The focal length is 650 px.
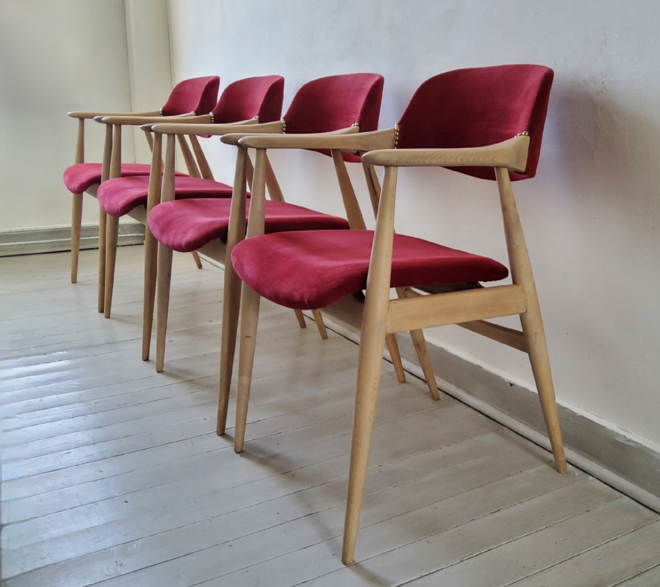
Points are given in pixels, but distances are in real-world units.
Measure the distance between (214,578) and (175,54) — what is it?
310 cm

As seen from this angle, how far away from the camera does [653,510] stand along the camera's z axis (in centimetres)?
123

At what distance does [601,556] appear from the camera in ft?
3.60

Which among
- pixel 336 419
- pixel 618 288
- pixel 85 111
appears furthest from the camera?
pixel 85 111

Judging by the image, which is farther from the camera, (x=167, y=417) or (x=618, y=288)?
(x=167, y=417)

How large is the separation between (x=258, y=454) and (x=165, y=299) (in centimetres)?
61

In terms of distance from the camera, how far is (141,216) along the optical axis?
2010mm

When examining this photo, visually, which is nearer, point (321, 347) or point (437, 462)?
point (437, 462)

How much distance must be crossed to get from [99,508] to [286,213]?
0.83 m

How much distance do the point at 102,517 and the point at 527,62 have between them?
129 centimetres

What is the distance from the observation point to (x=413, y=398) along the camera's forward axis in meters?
1.71

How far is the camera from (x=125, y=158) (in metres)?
3.72

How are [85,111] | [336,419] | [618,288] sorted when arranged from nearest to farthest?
1. [618,288]
2. [336,419]
3. [85,111]

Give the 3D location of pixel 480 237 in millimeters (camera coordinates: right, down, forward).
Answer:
(378, -142, 1623)

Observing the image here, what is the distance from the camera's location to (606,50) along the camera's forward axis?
1.25 meters

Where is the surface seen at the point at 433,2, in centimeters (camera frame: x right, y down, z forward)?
(27, -75, 166)

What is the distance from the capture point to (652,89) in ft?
3.89

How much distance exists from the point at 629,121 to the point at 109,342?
166 centimetres

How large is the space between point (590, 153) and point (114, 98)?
2.96m

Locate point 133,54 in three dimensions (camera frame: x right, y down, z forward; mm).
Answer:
(-1065, -1293, 3494)

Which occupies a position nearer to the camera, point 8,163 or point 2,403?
point 2,403

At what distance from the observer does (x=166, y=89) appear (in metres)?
3.61

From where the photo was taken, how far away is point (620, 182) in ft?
4.16
